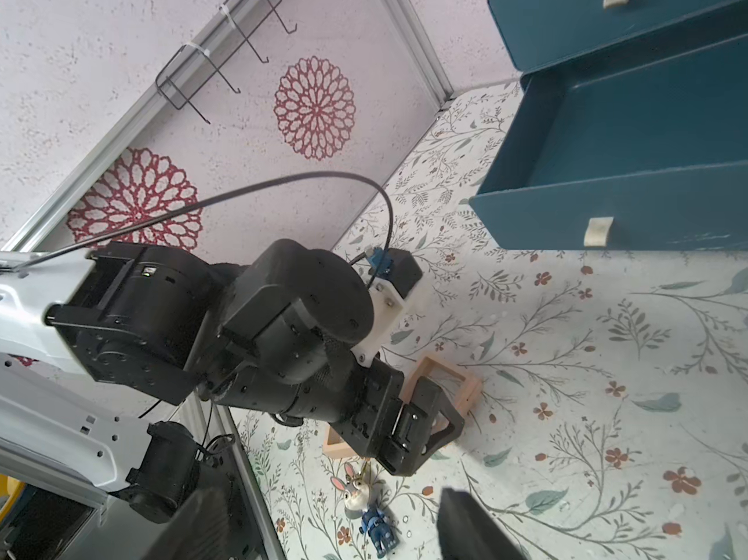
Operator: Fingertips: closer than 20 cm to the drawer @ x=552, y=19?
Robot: No.
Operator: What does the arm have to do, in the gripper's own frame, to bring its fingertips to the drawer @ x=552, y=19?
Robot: Right: 17.5 cm, up: 13.3 cm, forward: 30.8 cm.
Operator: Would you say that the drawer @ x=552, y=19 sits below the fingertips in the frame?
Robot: No.
